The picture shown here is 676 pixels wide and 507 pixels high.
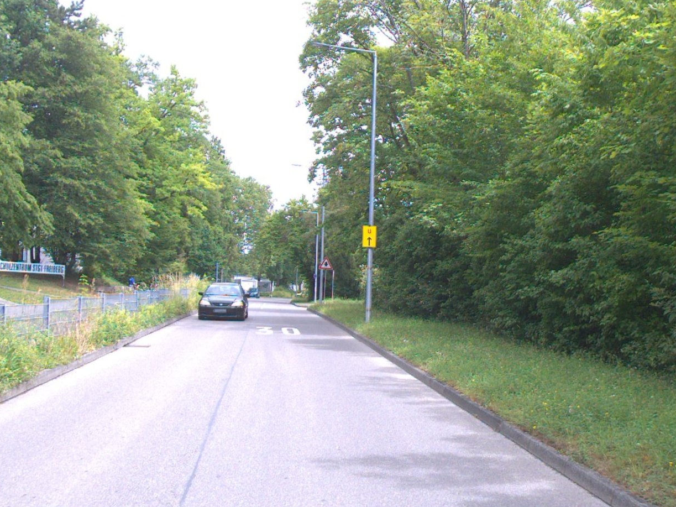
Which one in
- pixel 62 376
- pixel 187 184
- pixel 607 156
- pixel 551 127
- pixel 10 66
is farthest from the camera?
pixel 187 184

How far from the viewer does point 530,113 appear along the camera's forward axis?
18.0m

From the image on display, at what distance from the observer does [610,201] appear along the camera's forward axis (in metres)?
16.0

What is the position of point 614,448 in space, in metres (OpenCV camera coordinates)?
(2.20, 1.48, 6.97)

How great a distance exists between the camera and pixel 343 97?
3318 cm

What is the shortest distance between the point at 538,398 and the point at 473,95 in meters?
12.4

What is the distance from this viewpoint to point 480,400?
34.5ft

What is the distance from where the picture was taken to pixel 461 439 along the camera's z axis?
8510 millimetres

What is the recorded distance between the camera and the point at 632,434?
7060mm

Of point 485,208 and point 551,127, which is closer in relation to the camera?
point 551,127

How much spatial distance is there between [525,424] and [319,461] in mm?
2348

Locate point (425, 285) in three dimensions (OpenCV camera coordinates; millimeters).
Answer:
(2636, 908, 26850)

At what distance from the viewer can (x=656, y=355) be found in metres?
12.2

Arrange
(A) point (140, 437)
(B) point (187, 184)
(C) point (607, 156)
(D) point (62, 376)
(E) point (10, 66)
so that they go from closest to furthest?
(A) point (140, 437), (C) point (607, 156), (D) point (62, 376), (E) point (10, 66), (B) point (187, 184)

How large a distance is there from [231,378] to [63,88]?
40.8 m

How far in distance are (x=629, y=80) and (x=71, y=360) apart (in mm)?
10289

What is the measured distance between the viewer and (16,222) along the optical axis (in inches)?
1781

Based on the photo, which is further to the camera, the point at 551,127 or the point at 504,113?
the point at 504,113

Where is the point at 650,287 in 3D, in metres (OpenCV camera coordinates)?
(4.72, 0.49, 13.22)

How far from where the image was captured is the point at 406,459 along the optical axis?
755 cm

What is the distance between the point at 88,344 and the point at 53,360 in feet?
9.92

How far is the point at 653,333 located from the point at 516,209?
217 inches

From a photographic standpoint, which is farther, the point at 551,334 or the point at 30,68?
the point at 30,68
